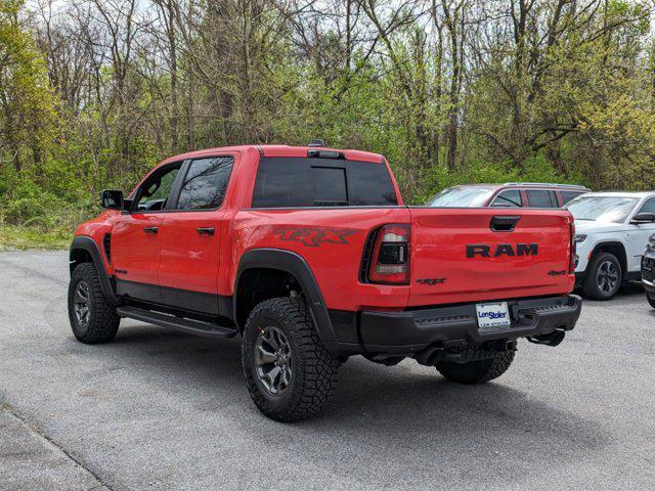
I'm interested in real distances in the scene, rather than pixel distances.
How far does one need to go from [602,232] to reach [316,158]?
6.57 metres

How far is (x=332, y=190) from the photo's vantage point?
5586mm

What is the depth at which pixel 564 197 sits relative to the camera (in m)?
13.0

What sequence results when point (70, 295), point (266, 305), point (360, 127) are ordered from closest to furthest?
point (266, 305), point (70, 295), point (360, 127)

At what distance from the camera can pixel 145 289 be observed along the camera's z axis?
20.1ft

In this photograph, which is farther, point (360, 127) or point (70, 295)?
point (360, 127)

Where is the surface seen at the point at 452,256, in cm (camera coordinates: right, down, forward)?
(76, 7, 411)

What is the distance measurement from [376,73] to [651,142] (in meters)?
8.50

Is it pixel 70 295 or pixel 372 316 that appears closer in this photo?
pixel 372 316

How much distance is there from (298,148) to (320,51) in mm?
13880

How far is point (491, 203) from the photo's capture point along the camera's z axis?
37.4 feet

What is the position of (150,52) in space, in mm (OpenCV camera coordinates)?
(-4668, -5101, 17812)

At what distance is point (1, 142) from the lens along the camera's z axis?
24172mm

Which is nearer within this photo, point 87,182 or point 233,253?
point 233,253

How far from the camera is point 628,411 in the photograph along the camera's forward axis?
15.9 feet

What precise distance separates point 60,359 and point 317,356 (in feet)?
9.94

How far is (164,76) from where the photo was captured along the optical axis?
18438 mm

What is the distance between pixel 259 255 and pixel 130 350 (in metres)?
2.71

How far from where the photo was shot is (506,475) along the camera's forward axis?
3.66 meters

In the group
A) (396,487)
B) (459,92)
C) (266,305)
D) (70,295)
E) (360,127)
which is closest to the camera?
(396,487)

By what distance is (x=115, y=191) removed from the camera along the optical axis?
20.7ft

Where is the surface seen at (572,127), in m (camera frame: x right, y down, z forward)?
(7.87, -3.79, 21.62)

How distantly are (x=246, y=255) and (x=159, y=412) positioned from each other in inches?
49.1
